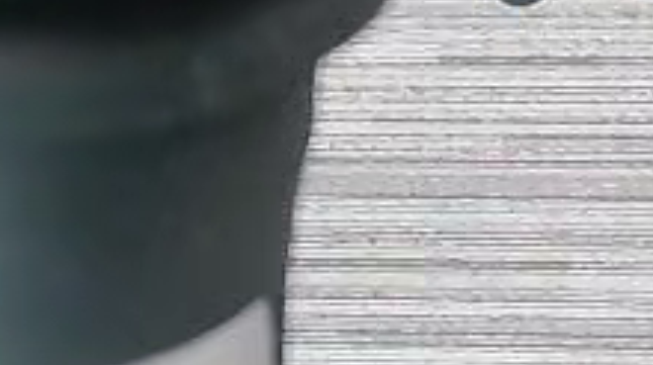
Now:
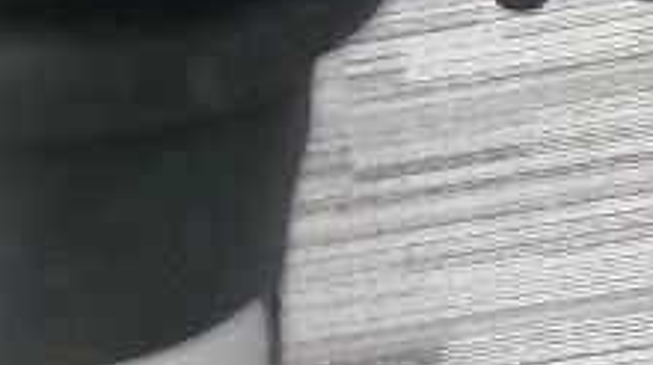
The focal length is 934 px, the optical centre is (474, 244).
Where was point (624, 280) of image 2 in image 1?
out of view
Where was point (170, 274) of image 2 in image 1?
on the gripper
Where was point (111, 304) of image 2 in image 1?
on the gripper
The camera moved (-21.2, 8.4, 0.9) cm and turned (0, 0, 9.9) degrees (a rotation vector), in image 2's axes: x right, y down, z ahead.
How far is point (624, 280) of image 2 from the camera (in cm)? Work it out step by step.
Same point in image 1: out of view, so can't triangulate
Depth by eye ≈ 56.7 cm
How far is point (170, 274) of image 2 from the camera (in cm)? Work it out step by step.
Same point in image 1: it moves with the camera, so can't triangulate
Depth by eye ≈ 6.5 cm
